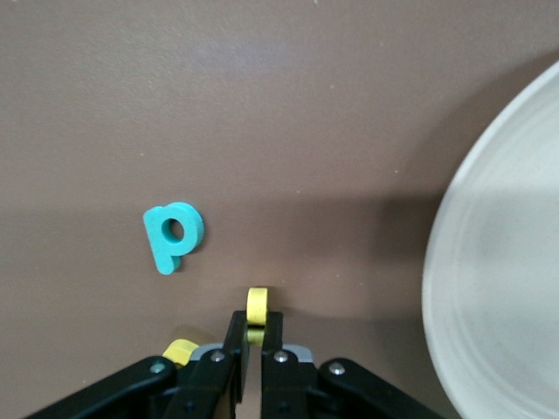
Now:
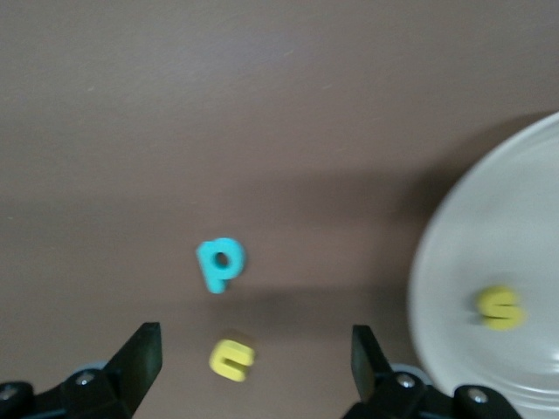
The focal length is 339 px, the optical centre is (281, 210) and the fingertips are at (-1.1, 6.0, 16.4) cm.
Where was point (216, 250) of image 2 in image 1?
[168, 215]
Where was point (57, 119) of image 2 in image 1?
out of view
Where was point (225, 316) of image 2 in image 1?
[178, 307]
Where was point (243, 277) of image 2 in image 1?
[201, 255]
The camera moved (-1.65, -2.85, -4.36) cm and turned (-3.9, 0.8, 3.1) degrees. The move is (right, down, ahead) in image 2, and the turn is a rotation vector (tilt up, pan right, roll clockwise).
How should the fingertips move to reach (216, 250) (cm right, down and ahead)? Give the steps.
In image 1: (168, 215)
Lens distortion: small
Corrected for the turn = (168, 215) rotated by (3.9, -0.8, -3.1) degrees = (162, 198)
Shift in x = 162 − 216 = -54 px
Pixels from centre = 162 − 281 = -119 px
Depth = (focal length × move right − pixels from centre × move ahead) / shift = (339 × (-1.65) − (-119) × (-4.36)) / (-54) = (-559.35 − 518.84) / (-54) = -1078.19 / (-54) = 20.0 cm
Right of the camera = (x − centre x) × depth / focal length = (216 − 281) × 20.0 / 339 = -3.8 cm
Down from the camera = (y − centre y) × depth / focal length = (250 − 210) × 20.0 / 339 = 2.4 cm
Offset = (right, down, depth) − fingertips = (-3.8, 2.4, 20.0) − (-1.1, 6.0, 16.4) = (-2.7, -3.6, 3.6) cm
Between the fingers? no
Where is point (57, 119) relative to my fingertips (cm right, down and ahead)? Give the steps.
In image 1: out of view, so can't triangulate
Estimated depth ≈ 19.6 cm
Right of the camera ≈ -13.1 cm
Down from the camera ≈ -5.4 cm
Offset = (right, down, depth) − fingertips = (-13.1, -5.4, 19.6) − (-1.1, 6.0, 16.4) = (-12.0, -11.4, 3.2) cm
Between the fingers? no
